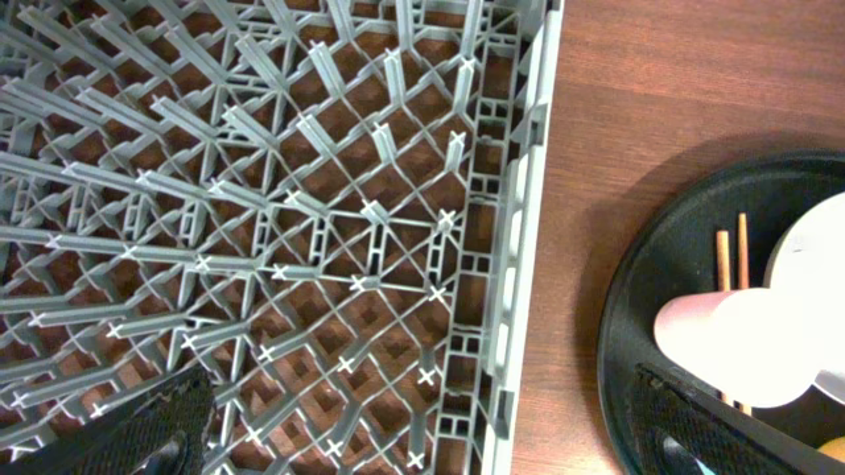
> Is the gripper's fingertip position short of the white plate at (806, 271) after moving 4 inches forward?
A: Yes
B: No
A
> Quick one: is the pink cup at (741, 335) right or left of the gripper in the frame?
A: right
B: left
A
> Please indicate whether the white plate at (806, 271) is to the right or left of the gripper jaws in the image.
A: right
B: left
A
> If we drive the gripper forward 8 inches, do the fingertips stop short of the point where they'd be even with the pink cup at (741, 335)?
A: Yes
B: No
B
